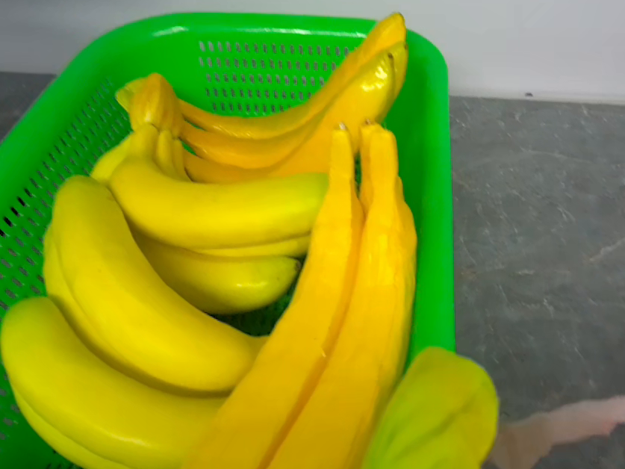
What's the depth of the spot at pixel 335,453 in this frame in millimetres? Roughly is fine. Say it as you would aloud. One hundred eighty-six millimetres
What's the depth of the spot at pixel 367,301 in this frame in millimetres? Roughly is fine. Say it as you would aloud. Two hundred twenty-two millimetres
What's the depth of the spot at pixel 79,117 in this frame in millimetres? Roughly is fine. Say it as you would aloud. Three hundred seventy-six millimetres
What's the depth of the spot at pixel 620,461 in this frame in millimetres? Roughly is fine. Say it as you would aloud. Two hundred sixty-five millimetres
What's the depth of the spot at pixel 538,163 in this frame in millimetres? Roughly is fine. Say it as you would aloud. Four hundred seventeen millimetres
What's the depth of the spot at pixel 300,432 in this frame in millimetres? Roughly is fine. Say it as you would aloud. One hundred ninety-four millimetres
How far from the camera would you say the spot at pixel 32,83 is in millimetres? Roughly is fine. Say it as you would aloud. Five hundred sixty-four millimetres
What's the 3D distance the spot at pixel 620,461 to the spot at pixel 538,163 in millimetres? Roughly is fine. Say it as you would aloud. Two hundred thirty-eight millimetres
